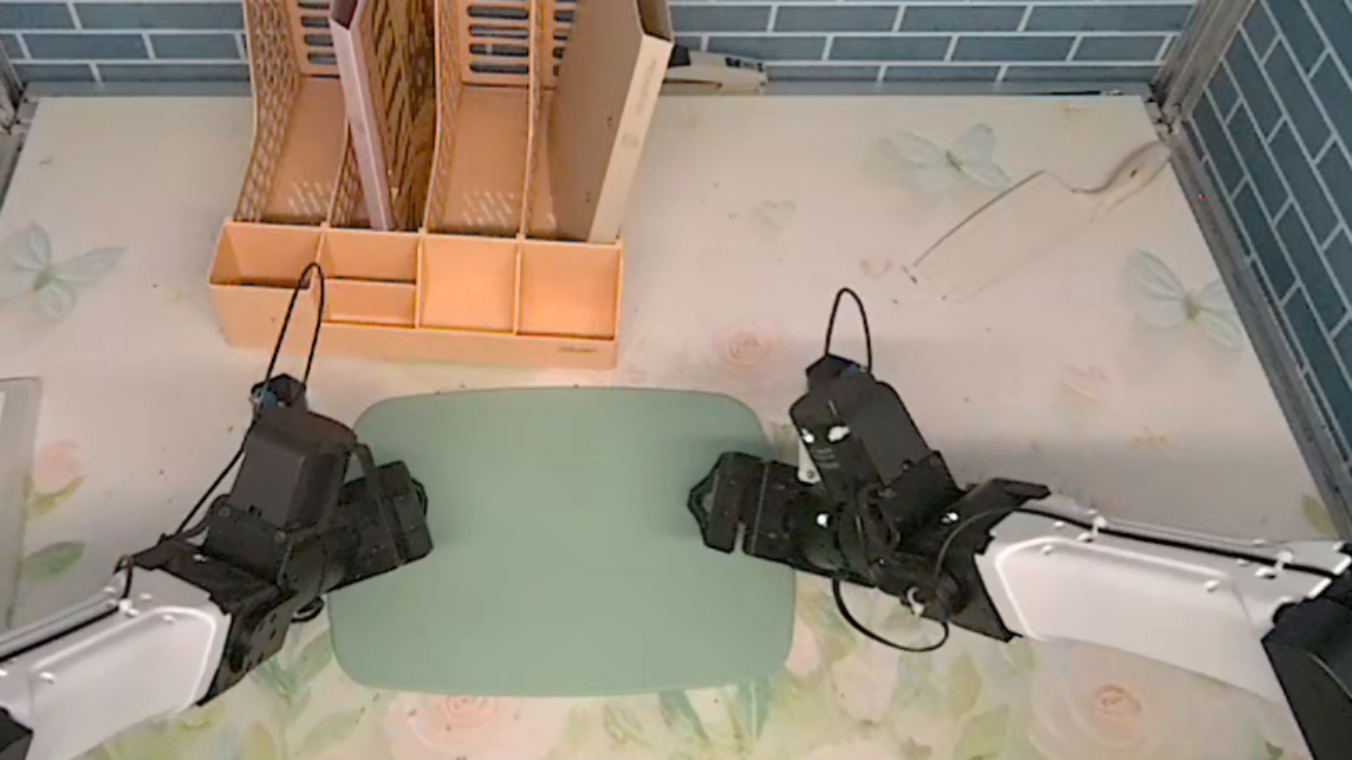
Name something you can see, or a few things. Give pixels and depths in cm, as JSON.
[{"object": "peach desk file organizer", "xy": [436, 118], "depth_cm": 106.2}, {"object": "brown folder in organizer", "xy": [390, 108], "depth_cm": 95.9}]
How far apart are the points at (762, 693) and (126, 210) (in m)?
0.70
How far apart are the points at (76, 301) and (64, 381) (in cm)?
8.5
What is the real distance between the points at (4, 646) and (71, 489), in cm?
46.5
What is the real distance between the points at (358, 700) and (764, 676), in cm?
28.5
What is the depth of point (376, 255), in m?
1.01
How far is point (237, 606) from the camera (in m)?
0.64
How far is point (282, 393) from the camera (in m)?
0.84
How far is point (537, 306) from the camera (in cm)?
105.4
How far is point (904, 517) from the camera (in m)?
0.71
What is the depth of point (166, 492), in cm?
96.0
